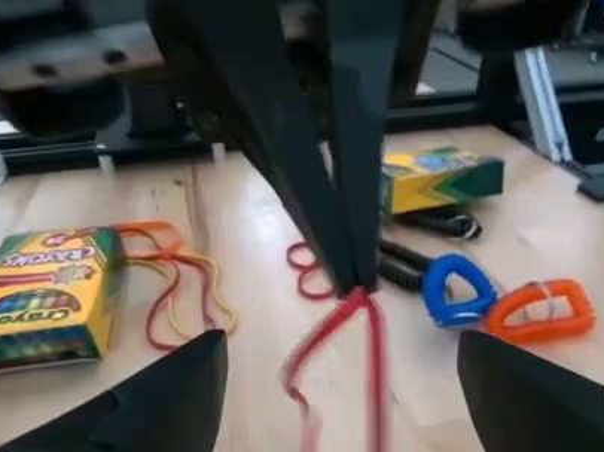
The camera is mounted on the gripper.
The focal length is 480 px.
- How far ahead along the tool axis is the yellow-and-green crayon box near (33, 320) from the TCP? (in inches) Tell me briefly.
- About 4.9 in along the axis.
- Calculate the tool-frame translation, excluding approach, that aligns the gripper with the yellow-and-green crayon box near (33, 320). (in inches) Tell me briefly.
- You'd move 5.8 in left and 2.0 in down.
